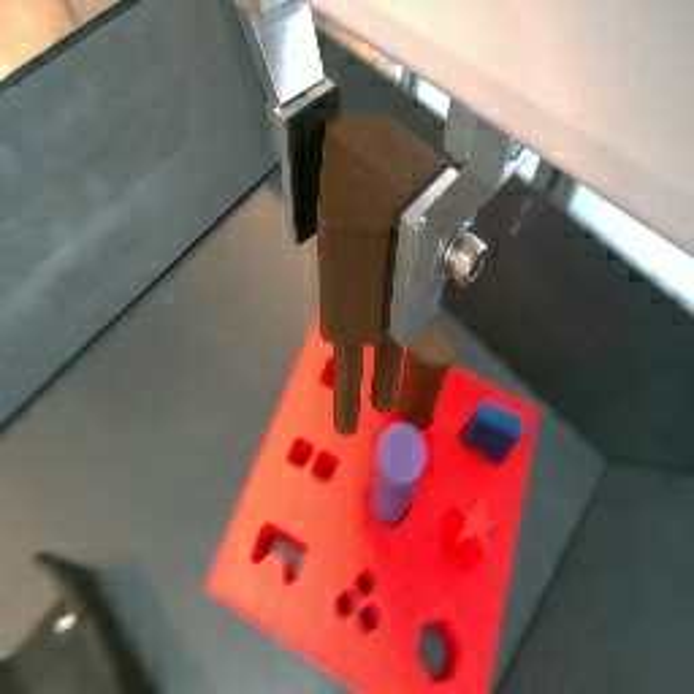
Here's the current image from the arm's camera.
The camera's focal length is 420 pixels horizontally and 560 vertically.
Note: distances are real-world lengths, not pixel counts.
Query: how far away is the spot at pixel column 508, row 481 from the spot at pixel column 239, row 646
Result: ~26.7 cm
Query: Estimate the distance from the camera to the spot at pixel column 508, row 481.
Result: ~38.0 cm
Query: Less than 17 cm from the camera: is that where the spot at pixel column 239, row 646 is?
Result: no
Query: Can you tell how far the spot at pixel column 418, row 180 is from the camera?
Result: ~11.7 cm
